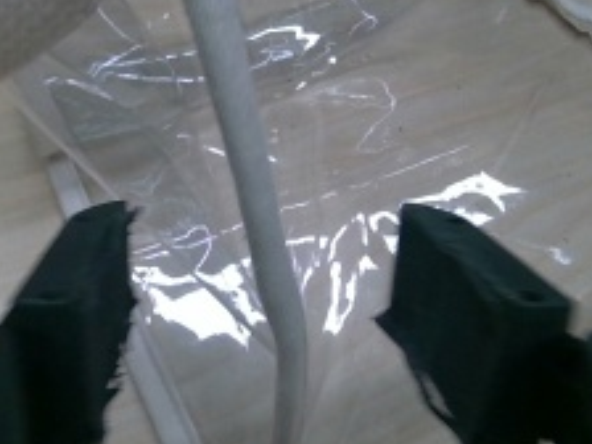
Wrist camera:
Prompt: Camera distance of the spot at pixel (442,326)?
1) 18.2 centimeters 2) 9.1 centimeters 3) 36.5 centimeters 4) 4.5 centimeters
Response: 2

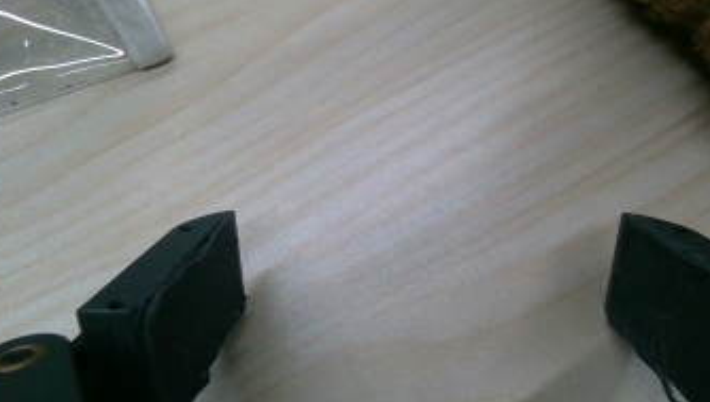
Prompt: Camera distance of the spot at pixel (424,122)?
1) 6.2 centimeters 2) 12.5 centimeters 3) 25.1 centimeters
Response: 2

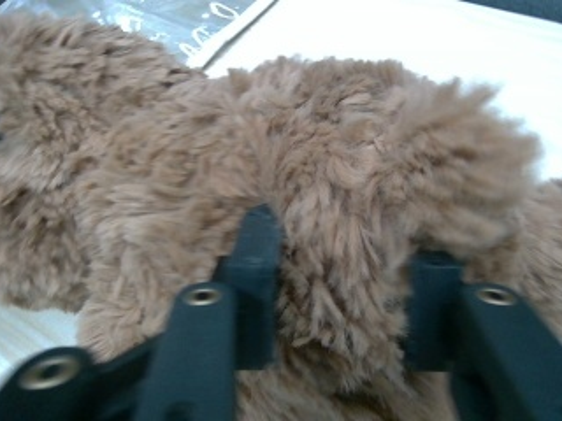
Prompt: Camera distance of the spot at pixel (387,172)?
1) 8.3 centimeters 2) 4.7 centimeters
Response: 1

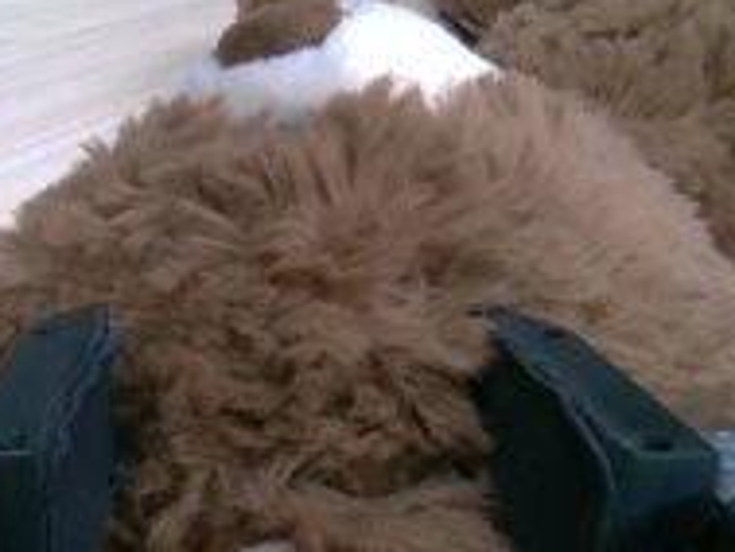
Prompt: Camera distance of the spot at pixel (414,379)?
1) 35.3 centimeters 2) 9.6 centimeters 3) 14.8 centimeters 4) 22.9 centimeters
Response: 2

